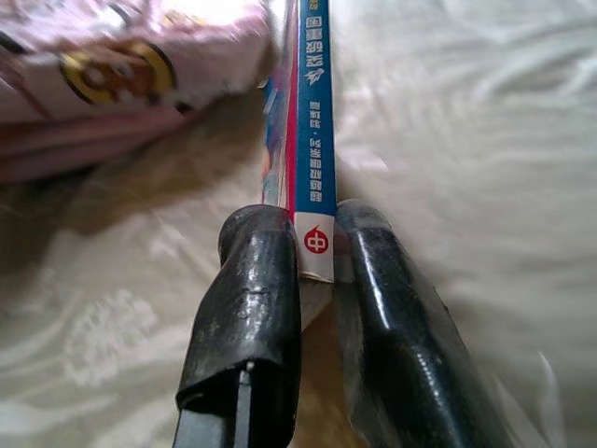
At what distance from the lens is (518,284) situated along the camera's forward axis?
18.8cm

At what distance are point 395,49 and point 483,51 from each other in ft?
0.271

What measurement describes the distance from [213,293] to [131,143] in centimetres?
23.5

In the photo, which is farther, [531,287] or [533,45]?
[533,45]

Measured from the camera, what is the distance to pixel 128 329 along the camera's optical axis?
0.199 m

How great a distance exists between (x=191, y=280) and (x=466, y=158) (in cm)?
19.9

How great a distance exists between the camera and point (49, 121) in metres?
0.245

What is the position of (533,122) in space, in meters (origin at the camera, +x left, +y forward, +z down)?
(-0.174, 0.269, -0.070)

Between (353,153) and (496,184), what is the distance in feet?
0.327

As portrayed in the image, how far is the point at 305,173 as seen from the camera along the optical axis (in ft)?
0.315

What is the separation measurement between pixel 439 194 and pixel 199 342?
209 mm

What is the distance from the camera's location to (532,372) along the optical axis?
160 mm

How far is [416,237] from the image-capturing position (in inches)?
8.56

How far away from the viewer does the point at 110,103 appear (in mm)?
250

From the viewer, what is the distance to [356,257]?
2.70 inches

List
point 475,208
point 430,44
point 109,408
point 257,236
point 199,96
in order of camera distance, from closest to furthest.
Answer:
point 257,236, point 109,408, point 475,208, point 199,96, point 430,44

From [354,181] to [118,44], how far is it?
0.606 feet

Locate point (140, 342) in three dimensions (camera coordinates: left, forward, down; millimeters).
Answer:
(81, 193, 65)

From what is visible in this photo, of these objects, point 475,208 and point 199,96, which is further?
point 199,96

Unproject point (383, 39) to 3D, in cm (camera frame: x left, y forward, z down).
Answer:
(-9.4, 39.7, -19.2)

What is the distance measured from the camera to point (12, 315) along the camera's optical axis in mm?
215

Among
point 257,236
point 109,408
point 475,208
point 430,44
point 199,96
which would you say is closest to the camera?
point 257,236

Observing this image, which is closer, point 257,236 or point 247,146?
point 257,236
